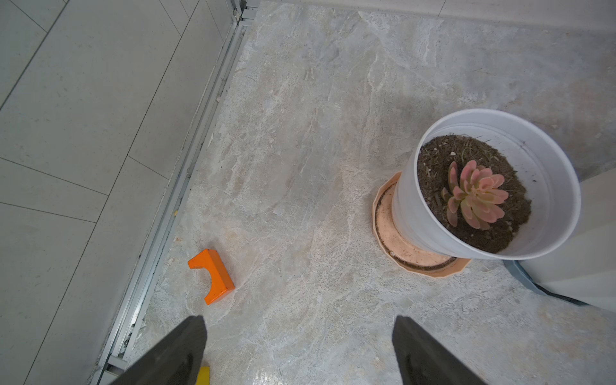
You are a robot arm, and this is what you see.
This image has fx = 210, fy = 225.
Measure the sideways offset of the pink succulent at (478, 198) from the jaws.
Right: 6.6 inches.
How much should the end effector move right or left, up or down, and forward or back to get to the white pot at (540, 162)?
Right: 8.8 inches, up: 1.2 inches and forward: 5.2 inches.
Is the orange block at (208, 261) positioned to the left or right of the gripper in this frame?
Left.
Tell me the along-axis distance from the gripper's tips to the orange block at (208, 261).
~5.9 inches.
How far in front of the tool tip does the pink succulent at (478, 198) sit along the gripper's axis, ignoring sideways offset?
~4.7 inches.
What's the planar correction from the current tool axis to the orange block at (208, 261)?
Left: 4.5 inches and down: 3.9 inches.
